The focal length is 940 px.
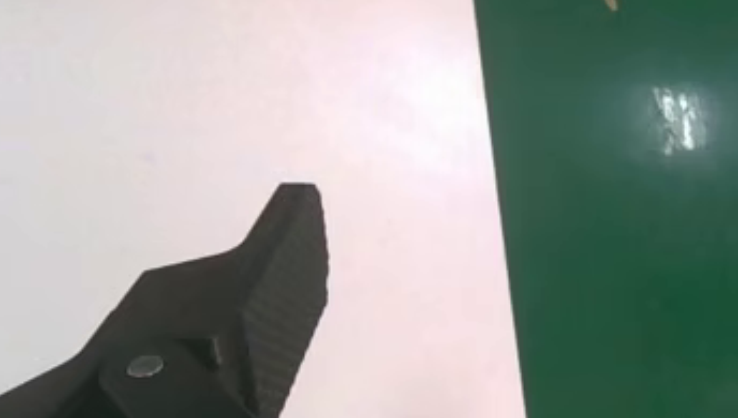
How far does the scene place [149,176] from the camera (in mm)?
286

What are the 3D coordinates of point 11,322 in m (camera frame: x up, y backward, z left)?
(-0.029, -0.269, 0.090)

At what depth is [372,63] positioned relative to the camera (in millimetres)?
320

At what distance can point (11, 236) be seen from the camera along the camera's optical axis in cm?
27.1

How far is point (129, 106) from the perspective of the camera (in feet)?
0.935

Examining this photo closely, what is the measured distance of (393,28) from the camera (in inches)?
12.81

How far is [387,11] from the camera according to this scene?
0.325m

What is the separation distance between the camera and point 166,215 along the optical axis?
28.8 centimetres

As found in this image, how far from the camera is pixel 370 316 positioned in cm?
31.5

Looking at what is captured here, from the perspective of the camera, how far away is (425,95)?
329 millimetres
